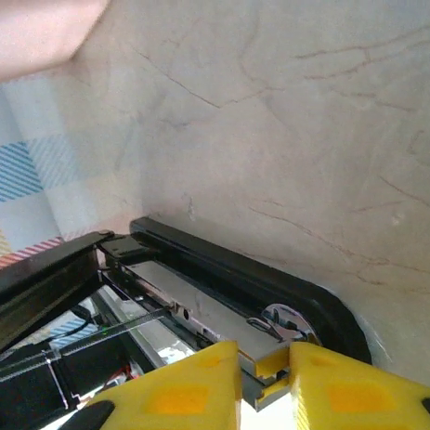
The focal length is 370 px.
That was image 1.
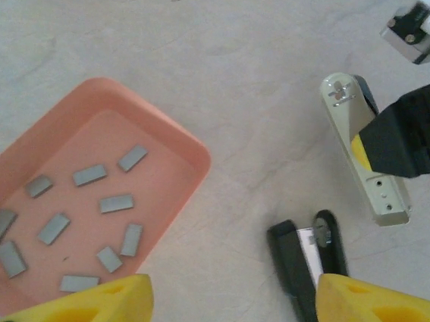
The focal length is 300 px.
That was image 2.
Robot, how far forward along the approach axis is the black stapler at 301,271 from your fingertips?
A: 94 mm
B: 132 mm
B

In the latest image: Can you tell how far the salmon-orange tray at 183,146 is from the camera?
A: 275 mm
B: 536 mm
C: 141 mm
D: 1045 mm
A

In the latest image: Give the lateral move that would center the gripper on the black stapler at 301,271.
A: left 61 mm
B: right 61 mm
B

